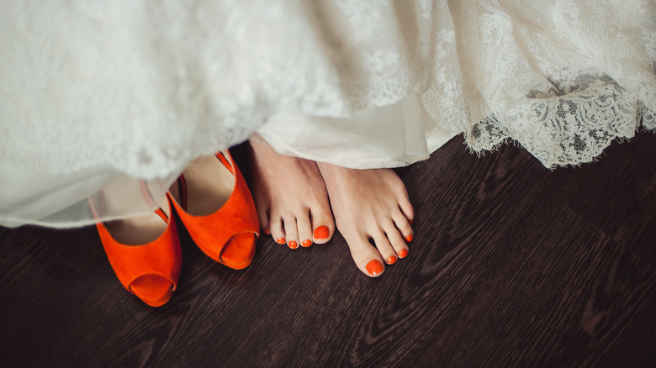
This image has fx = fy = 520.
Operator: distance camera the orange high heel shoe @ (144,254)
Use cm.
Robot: 56.6 cm
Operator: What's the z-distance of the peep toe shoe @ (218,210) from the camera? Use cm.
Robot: 58.3 cm
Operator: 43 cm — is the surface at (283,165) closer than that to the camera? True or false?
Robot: false
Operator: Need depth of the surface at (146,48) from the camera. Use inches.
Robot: 14.2 in
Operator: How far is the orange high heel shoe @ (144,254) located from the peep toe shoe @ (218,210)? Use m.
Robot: 0.093 m
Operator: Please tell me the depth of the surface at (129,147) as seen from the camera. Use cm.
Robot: 37.0 cm
